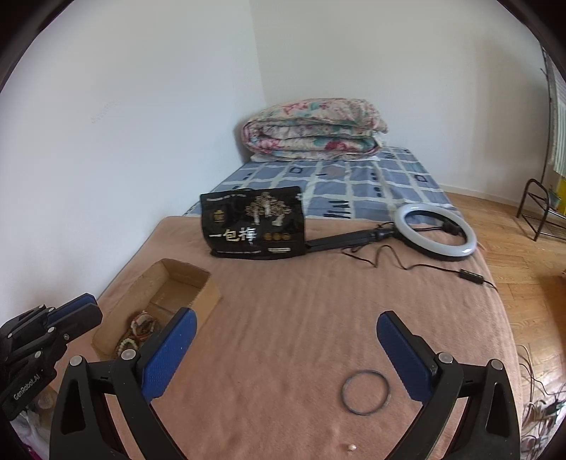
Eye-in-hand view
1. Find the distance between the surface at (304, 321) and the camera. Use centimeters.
35.0 centimeters
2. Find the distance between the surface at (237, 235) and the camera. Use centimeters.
48.0 centimeters
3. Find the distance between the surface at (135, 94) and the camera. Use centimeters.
44.4 centimeters
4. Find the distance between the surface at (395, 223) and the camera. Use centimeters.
50.4 centimeters
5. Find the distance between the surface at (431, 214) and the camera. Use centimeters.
54.8 centimeters
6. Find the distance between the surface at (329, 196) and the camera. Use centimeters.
72.8 centimeters
